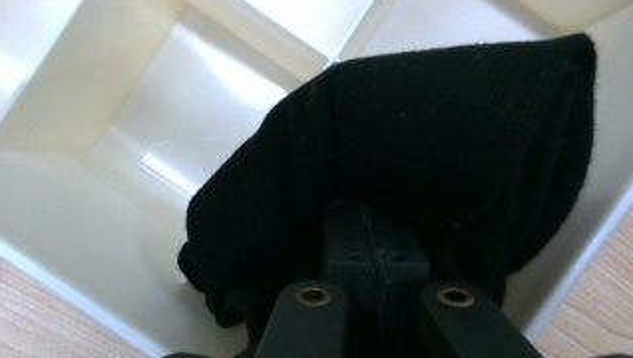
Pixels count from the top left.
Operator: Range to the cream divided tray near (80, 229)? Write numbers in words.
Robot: ten centimetres
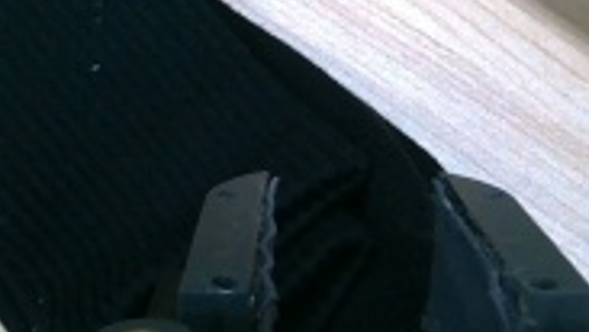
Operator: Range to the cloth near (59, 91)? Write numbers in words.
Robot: sixteen centimetres
